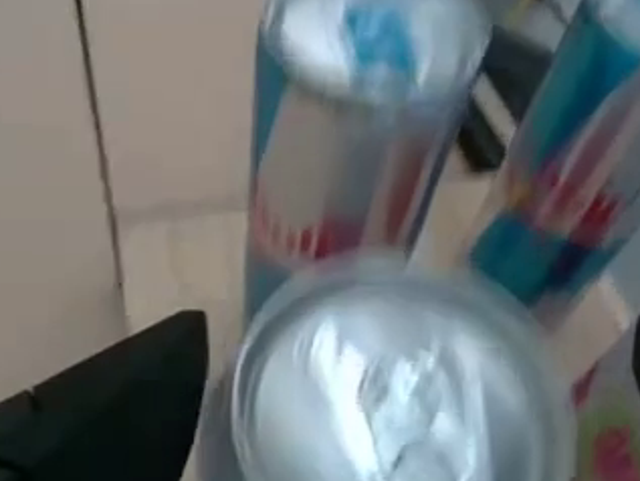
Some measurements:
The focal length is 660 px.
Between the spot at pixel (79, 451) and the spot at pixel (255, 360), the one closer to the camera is the spot at pixel (79, 451).
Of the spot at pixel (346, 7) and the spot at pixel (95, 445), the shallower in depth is the spot at pixel (95, 445).
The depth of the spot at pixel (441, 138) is 15.8 cm.
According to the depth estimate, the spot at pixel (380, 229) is 17.7 cm from the camera.
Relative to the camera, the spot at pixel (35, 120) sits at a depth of 36.6 cm.
